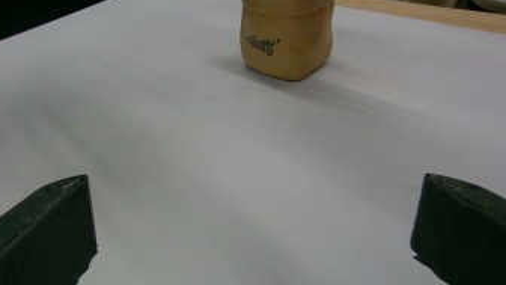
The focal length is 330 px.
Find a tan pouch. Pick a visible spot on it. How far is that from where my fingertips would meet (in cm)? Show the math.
Where the fingertips would meet: pixel (248, 183), depth ≈ 11.2 cm
Tan pouch: pixel (285, 21), depth ≈ 25.8 cm
Forward = object depth - fingertip depth = 25.8 - 11.2 = 14.6 cm
Right of the fingertips ≈ 4.1 cm
Down from the fingertips ≈ -11.9 cm
Distance = √(forward² + right² + down²) = √(14.6² + 4.1² + (-11.9)²) = 19.3 cm
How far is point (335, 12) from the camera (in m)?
0.395
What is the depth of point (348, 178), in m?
0.203
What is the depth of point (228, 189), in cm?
21.3
